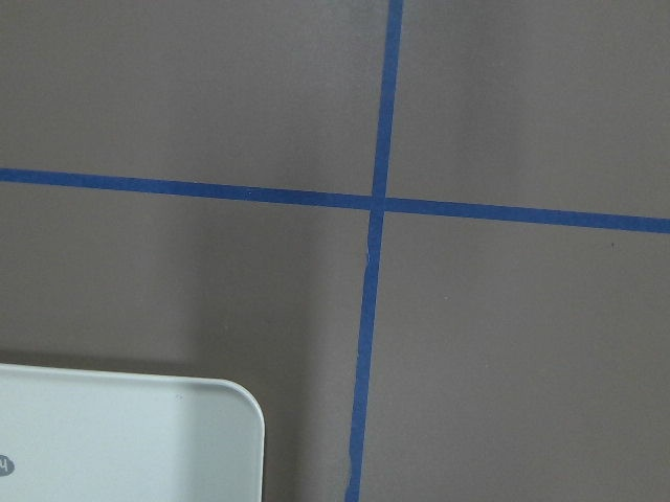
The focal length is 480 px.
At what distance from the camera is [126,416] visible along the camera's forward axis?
0.354 meters

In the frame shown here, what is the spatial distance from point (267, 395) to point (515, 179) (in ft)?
0.772

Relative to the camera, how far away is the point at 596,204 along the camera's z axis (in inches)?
13.27

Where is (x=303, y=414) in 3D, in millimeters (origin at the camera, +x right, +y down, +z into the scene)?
(-23, 120, 350)

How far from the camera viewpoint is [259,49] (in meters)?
0.348

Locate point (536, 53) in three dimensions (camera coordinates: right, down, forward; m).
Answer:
(0.141, -0.137, 0.338)

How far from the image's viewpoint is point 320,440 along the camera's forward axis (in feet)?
1.145

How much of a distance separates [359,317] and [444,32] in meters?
0.211

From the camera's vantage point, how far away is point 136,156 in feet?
1.163

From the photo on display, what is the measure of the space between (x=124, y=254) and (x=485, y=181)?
0.876 ft

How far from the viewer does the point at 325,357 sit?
0.348m

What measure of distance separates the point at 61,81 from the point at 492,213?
0.330 m

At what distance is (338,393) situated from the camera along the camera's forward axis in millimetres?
348

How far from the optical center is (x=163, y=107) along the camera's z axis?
35.3 centimetres

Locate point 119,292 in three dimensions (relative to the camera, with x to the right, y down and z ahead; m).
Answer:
(-0.159, 0.032, 0.356)

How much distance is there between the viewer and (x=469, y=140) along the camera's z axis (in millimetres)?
341

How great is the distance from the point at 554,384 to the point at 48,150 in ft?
1.329

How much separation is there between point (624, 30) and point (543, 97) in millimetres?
72
